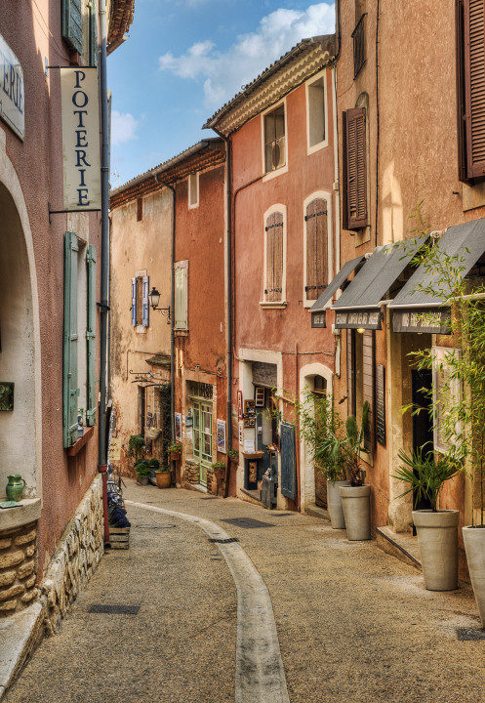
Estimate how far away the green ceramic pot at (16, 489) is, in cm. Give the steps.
Edges: (15, 474), (15, 501)
True span ≈ 18.5 cm
Apparent span = 501 − 474 = 27 px
Focal length ≈ 810 px
Distance from the camera = focal length × true span / apparent span = 810 × 18.5 / 27 = 555.0 cm
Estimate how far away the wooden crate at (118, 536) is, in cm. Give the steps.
Edges: (119, 527), (119, 549)
True span ≈ 27.2 cm
Apparent span = 549 − 527 = 22 px
Distance from the camera = focal length × true span / apparent span = 810 × 27.2 / 22 = 1001.5 cm
